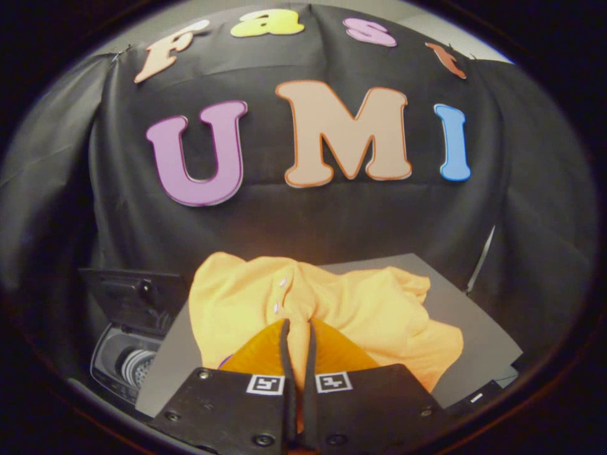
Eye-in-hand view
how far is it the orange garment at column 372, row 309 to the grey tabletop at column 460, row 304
About 16.2 centimetres apart.
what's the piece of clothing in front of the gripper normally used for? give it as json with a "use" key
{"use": "wearing on the body"}
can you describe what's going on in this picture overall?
a gripper with two fingers is reaching toward a rumpled garment lying on a flat surface. behind it hangs a dark cloth backdrop with big colourful letters on it. the view looks like it's through a fisheye lens, with dark rounded edges.
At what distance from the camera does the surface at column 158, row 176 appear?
Roughly 47.6 centimetres.
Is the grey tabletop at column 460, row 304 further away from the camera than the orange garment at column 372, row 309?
Yes
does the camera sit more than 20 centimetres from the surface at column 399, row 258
Yes
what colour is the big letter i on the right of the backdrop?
blue
